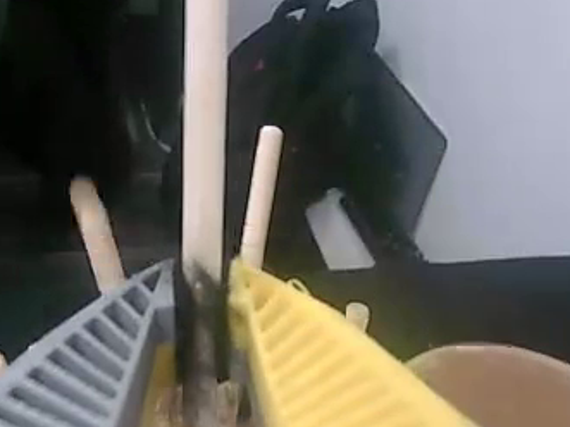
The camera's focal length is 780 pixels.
Q: How far is the spot at (386,99) beyond the spot at (479,357) as seen from the camera? Give it in m. No need to be exact.
A: ~0.84 m
Q: depth from camera for the spot at (479,19)
Give it in m. No need to be exact.
A: ~0.91 m
Q: Between the spot at (541,148) and the spot at (520,424), what's the distance? Give it in m. No need to be exact.
A: ~0.67 m
